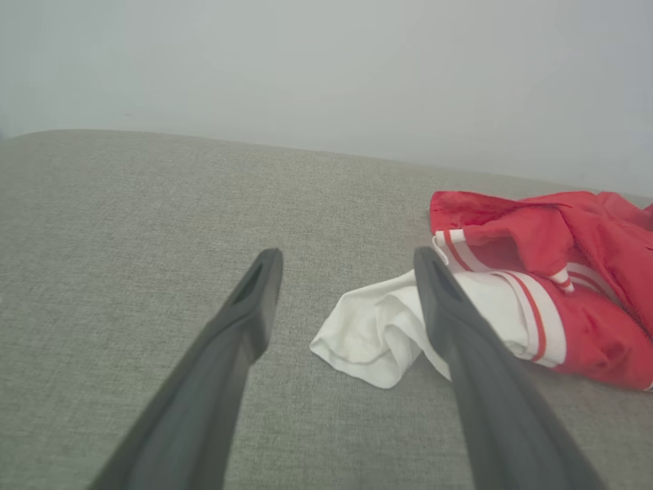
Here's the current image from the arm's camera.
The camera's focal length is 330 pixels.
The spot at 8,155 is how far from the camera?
0.340 metres from the camera.

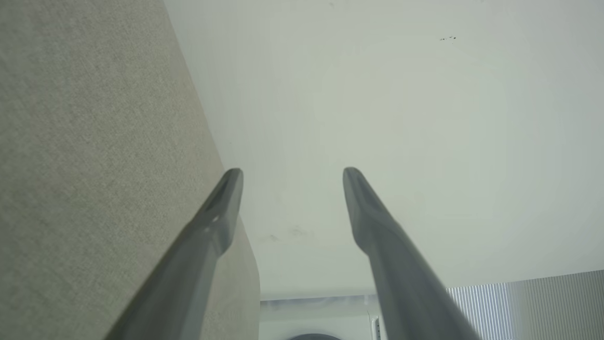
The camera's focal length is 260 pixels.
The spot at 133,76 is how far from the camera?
0.215 metres from the camera.

